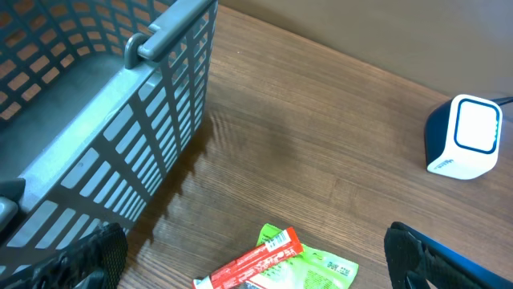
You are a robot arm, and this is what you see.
> Lateral shift needed to align the end effector with the red-white packet at 282,247?
A) 1.3 inches right B) 1.3 inches left
A) 1.3 inches right
> If we only count the gripper's forward direction, how far is the red-white packet at 282,247 from the fingertips?
A) 3.3 inches B) 6.8 inches
B) 6.8 inches
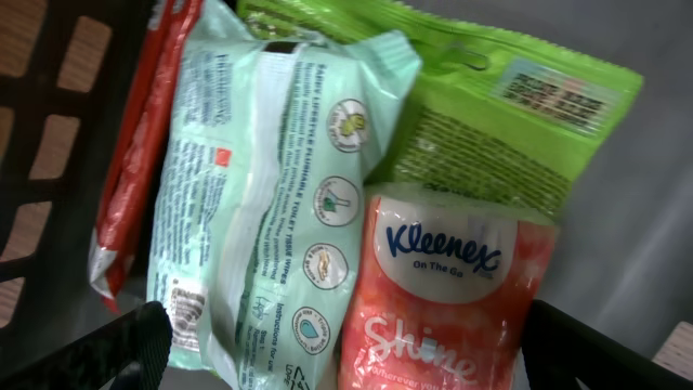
> Lateral shift needed to align the end effector with the lime-green pouch at 515,107?
A) 2.3 inches left B) 2.3 inches right
B) 2.3 inches right
> If we only count the gripper's forward direction, how far is the lime-green pouch at 515,107 from the fingertips?
A) 3.3 inches B) 1.9 inches
B) 1.9 inches
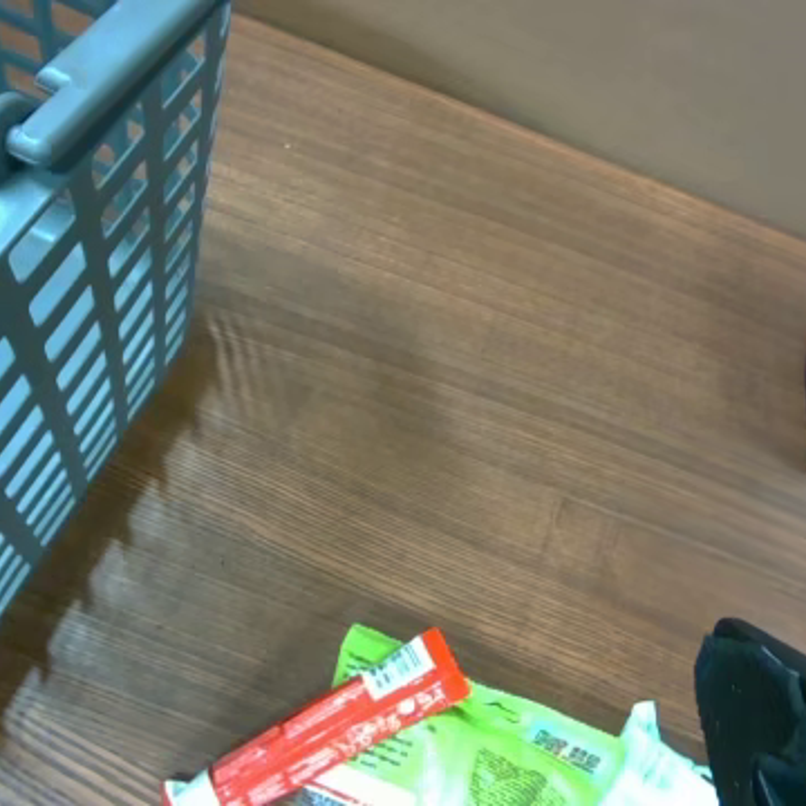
> Lateral shift needed to align the end effector with the red-white packet at 410,686?
A) 1.3 inches left B) 1.3 inches right
B) 1.3 inches right
> If we only count the gripper's forward direction, how far is the red-white packet at 410,686 from the fingertips?
A) 6.9 inches B) 4.1 inches
A) 6.9 inches
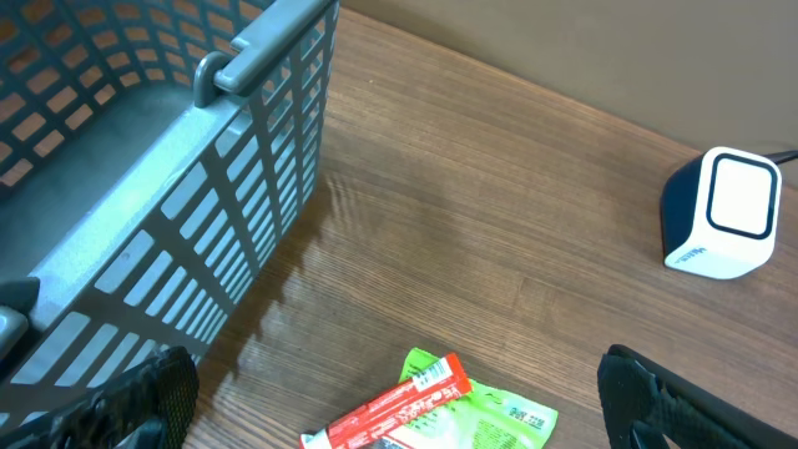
> Lateral shift needed to align the end effector with the red-white packet at 439,384?
A) 1.3 inches right B) 1.3 inches left
A) 1.3 inches right
> If we only count the gripper's forward direction, how far is the red-white packet at 439,384 from the fingertips?
A) 12.5 inches B) 6.8 inches
B) 6.8 inches
